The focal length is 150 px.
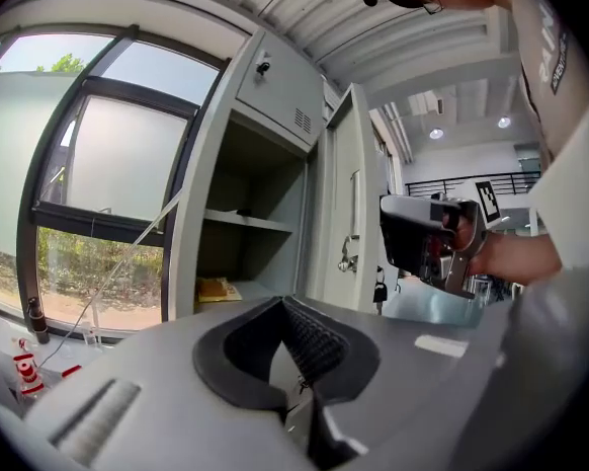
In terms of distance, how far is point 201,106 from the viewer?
0.711 metres

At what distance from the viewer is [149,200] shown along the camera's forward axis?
25.14 inches

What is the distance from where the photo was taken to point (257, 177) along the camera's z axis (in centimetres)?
63.0

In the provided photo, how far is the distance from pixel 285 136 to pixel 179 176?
724mm

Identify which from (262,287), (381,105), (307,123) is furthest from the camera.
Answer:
(381,105)

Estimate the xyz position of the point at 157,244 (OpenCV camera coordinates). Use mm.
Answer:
(-744, 63, 655)

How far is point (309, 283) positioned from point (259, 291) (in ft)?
0.595

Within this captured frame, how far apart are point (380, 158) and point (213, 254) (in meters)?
1.370

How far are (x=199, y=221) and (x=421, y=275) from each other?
0.347 meters

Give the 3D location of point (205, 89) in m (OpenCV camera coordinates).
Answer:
(-0.651, -1.089, 0.742)

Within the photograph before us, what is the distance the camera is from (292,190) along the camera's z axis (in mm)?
467

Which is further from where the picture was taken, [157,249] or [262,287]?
[157,249]

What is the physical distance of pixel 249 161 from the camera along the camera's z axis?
478 mm

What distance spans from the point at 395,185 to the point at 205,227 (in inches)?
259.25

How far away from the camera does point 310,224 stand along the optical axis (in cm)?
39.7

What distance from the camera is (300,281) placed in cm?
39.2

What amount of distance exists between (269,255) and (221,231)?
27.9 cm

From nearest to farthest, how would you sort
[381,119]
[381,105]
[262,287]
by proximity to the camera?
[262,287], [381,105], [381,119]

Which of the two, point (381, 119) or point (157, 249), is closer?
point (157, 249)

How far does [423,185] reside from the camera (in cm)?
533.3

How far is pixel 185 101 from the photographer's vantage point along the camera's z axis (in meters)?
0.648

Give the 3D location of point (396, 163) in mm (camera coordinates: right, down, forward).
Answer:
(4181, -2838, 5235)

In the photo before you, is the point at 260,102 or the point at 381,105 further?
the point at 381,105
